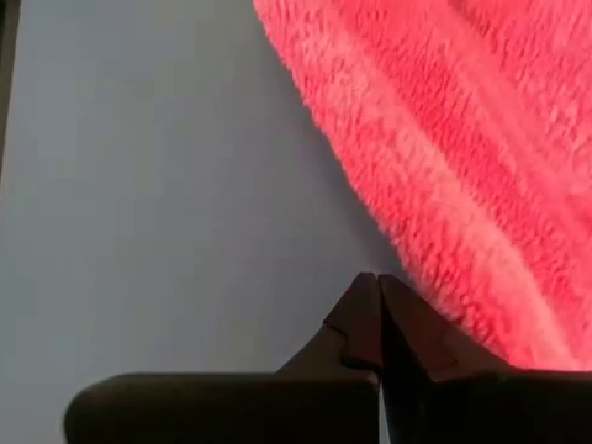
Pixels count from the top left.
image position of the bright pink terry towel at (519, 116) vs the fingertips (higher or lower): higher
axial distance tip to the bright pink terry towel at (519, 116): 3 centimeters
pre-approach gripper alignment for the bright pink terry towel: 5 centimeters right / 4 centimeters up
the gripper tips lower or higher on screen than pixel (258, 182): lower
